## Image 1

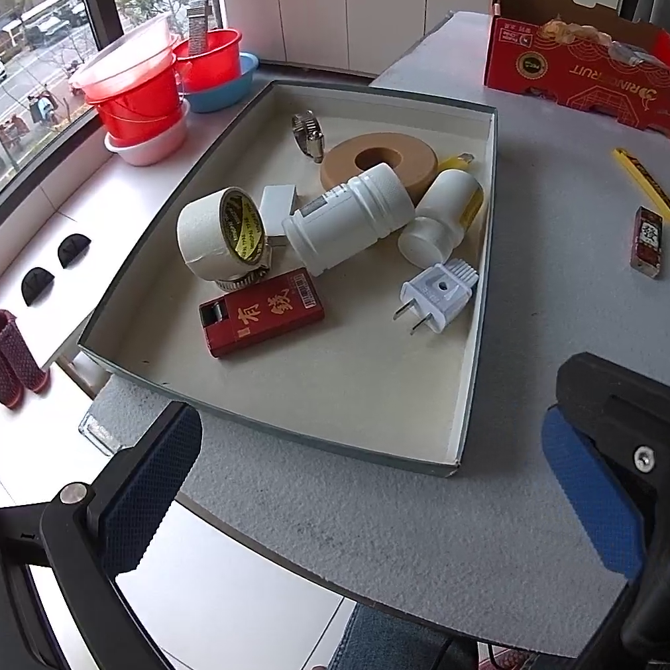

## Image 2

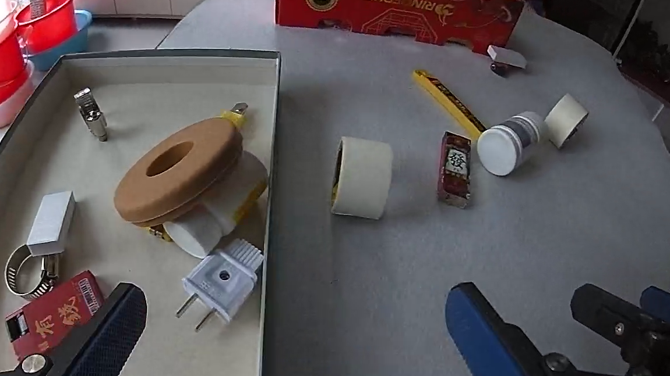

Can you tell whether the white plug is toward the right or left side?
Left
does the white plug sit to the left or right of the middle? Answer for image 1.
Right
